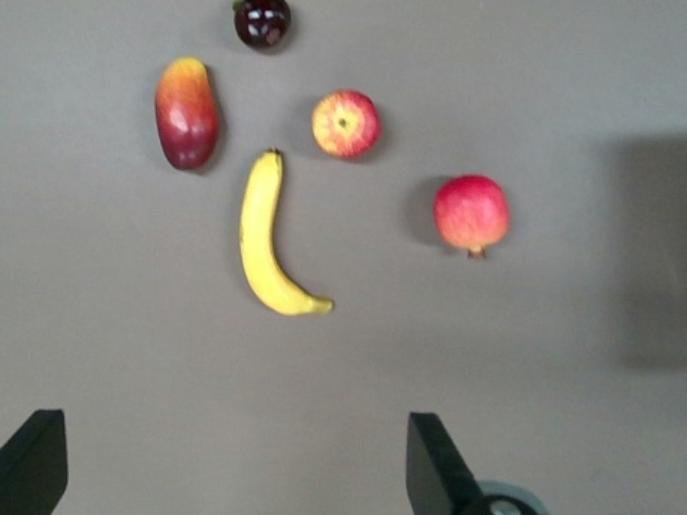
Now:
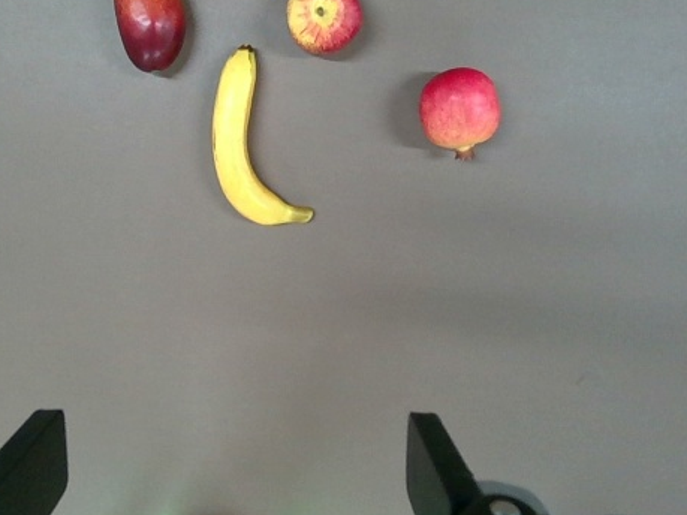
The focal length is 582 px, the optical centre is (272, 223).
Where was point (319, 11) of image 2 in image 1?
[341, 122]
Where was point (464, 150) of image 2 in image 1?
[476, 250]
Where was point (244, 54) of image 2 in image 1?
[272, 157]
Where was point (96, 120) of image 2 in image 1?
[132, 212]
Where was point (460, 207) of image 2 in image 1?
[472, 302]
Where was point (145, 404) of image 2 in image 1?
[165, 487]
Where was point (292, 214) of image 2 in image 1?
[313, 305]
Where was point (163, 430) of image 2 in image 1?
[181, 513]
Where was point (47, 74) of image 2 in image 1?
[89, 168]
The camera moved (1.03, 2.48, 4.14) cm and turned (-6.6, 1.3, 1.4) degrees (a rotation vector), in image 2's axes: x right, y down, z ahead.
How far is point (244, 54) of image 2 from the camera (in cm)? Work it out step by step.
In image 1: (272, 157)
Lens distortion: small
Without the rotation = (272, 157) rotated by (6.6, -1.3, -1.4) degrees = (256, 88)
Parallax in y = 88 − 54 = 34 px
Pixels from centre = 88 − 223 = -135 px
Depth = (focal length × move down − pixels from centre × move ahead) / parallax = (582 × 2.48 − (-135) × 4.14) / 34 = (1443.36 − (-558.9)) / 34 = 2002.26 / 34 = 58.9 cm
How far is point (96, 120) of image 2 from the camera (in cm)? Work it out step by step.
In image 1: (132, 212)
Lens distortion: small
Without the rotation = (132, 212) rotated by (6.6, -1.3, -1.4) degrees = (116, 148)
Parallax in y = 148 − 120 = 28 px
Pixels from centre = 148 − 223 = -75 px
Depth = (focal length × move down − pixels from centre × move ahead) / parallax = (582 × 2.48 − (-75) × 4.14) / 28 = (1443.36 − (-310.5)) / 28 = 1753.86 / 28 = 62.6 cm
